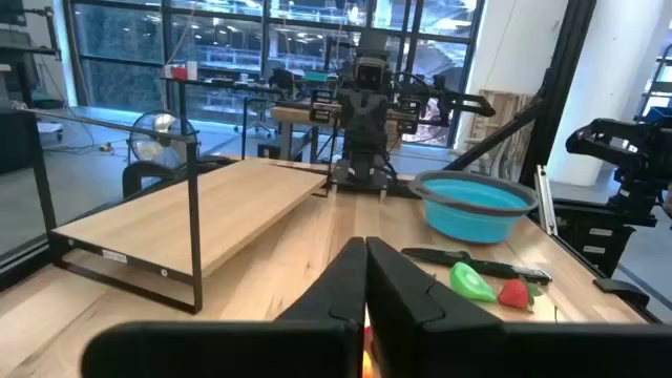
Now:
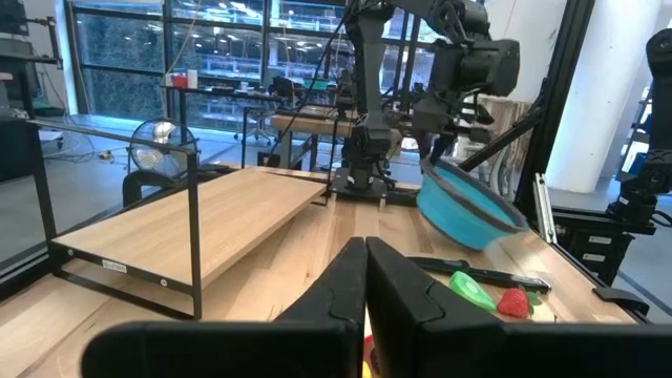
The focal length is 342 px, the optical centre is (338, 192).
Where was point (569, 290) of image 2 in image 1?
[570, 281]
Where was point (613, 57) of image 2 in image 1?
[617, 48]
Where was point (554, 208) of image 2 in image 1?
[556, 200]
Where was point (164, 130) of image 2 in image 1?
[164, 122]
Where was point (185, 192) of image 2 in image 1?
[185, 183]
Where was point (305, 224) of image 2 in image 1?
[305, 215]
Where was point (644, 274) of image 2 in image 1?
[643, 267]
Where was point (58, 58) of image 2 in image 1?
[56, 49]
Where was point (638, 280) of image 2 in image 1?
[638, 273]
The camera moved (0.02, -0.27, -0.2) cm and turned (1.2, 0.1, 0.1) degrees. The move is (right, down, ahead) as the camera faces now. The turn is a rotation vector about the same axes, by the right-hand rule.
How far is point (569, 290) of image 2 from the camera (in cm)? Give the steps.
In image 1: (570, 281)
Lens distortion: small
Without the rotation = (570, 281) rotated by (-1.2, -0.1, -0.1) degrees = (571, 288)
Parallax in x = 571 − 569 = 2 px, too small to triangulate
Depth by eye ≈ 48.9 cm
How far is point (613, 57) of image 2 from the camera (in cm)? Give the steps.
In image 1: (617, 48)
Lens distortion: small
Without the rotation = (617, 48) rotated by (-1.2, -0.1, -0.1) degrees = (613, 56)
Parallax in y = 56 − 57 = -1 px, too small to triangulate
Depth by eye ≈ 328.3 cm
